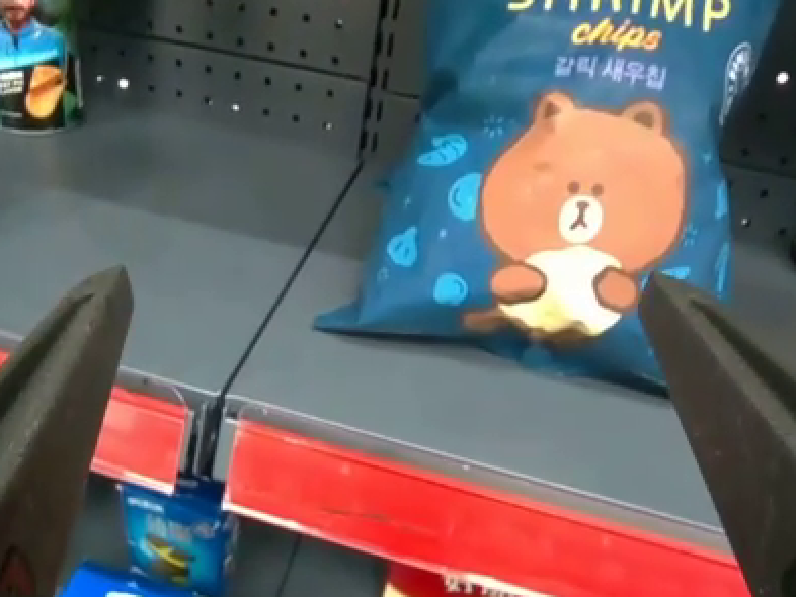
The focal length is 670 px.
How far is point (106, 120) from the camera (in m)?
0.494
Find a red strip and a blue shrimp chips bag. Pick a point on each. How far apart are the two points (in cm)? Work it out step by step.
Red strip: at (424, 521), depth ≈ 27.4 cm
Blue shrimp chips bag: at (555, 183), depth ≈ 26.8 cm
Offset across the image ≈ 14.7 cm
Depth offset = 27.4 − 26.8 = 0.6 cm
Total distance = √(offset across the image² + depth offset²) = √(14.7² + 0.6²) = 14.7 cm
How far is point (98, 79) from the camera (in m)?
0.521
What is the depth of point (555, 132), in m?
0.265
